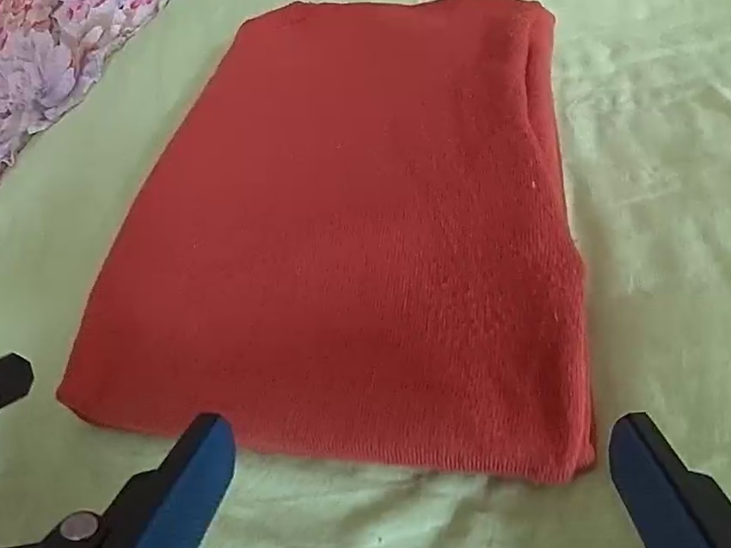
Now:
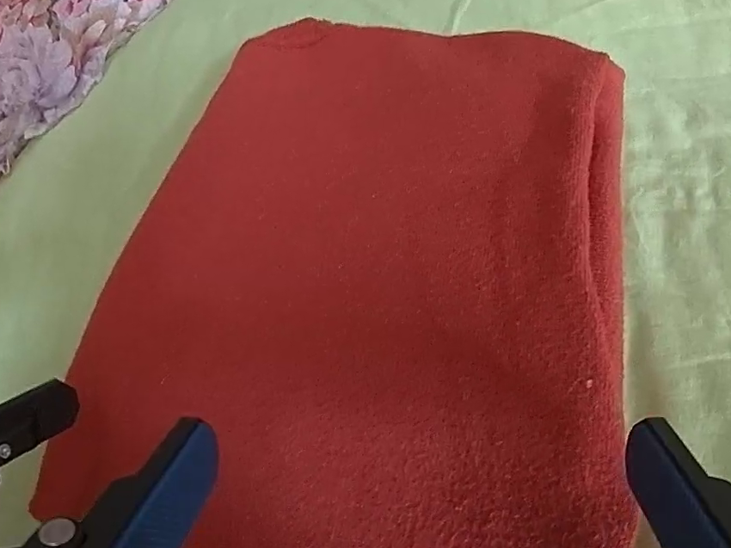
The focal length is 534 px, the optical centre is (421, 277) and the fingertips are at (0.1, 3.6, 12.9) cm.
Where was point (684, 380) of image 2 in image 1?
[618, 214]
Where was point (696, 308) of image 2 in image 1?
[622, 169]
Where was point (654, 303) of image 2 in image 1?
[589, 170]
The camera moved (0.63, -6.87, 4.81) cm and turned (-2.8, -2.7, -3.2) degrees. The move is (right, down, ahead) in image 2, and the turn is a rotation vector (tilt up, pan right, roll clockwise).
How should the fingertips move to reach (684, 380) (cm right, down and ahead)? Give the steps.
Match in image 1: (618, 214)
Lens distortion: too large to triangulate
Estimated depth ≈ 16.7 cm
Right of the camera ≈ 9.2 cm
Down from the camera ≈ 3.6 cm
Offset = (right, down, depth) - fingertips = (9.2, 3.6, 16.7) - (0.1, 3.6, 12.9) = (9.1, 0.0, 3.8) cm
Between the fingers? no
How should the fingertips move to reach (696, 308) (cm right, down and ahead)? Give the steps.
Match in image 1: (622, 169)
Lens distortion: too large to triangulate
Estimated depth ≈ 18.2 cm
Right of the camera ≈ 10.3 cm
Down from the camera ≈ 1.2 cm
Offset = (right, down, depth) - fingertips = (10.3, 1.2, 18.2) - (0.1, 3.6, 12.9) = (10.2, -2.4, 5.3) cm
Between the fingers? no
